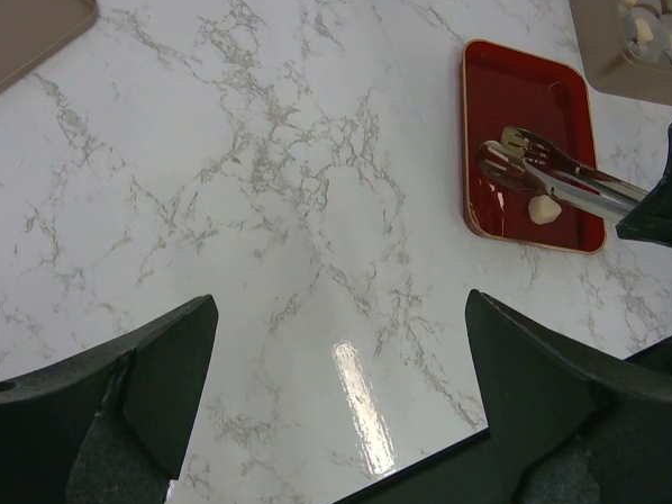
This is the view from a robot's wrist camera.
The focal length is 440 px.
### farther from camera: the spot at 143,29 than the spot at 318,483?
yes

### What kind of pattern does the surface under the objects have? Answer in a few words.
White and grey marble pattern

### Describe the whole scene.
A marble-patterned tabletop is seen from above, with two dark gripper fingers at the bottom of the view. On the right, metal tongs reach into a red tray that holds a small pale piece. Parts of two tan containers show at the top corners, and the one on the right holds more pale pieces.

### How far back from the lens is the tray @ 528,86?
Approximately 519 mm.

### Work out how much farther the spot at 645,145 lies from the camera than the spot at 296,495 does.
Roughly 211 mm.

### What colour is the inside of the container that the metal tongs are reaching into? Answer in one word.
Red

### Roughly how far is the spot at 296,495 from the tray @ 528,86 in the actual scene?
That's roughly 500 mm.

